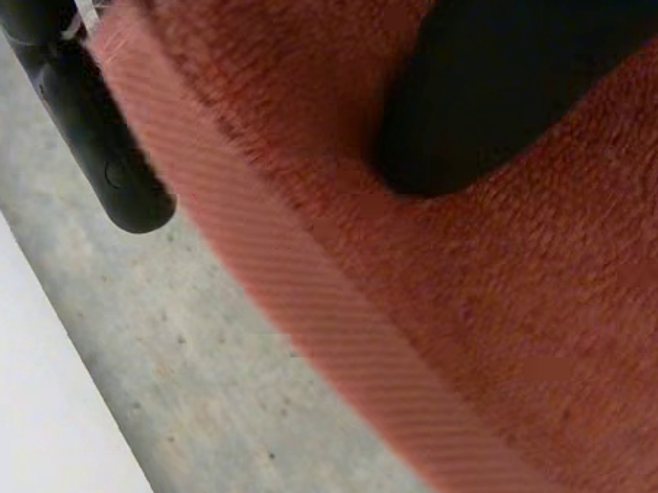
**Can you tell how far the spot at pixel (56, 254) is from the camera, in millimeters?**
It's about 639 millimeters away.

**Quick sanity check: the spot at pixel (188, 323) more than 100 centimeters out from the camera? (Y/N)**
N

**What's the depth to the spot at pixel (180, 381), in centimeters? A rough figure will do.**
I'd say 58 centimeters.

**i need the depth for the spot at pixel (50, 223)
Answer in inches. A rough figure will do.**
25 inches from the camera.

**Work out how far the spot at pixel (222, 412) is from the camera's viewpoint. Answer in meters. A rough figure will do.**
Around 0.56 meters.

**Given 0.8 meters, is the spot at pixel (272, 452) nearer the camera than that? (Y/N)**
Y

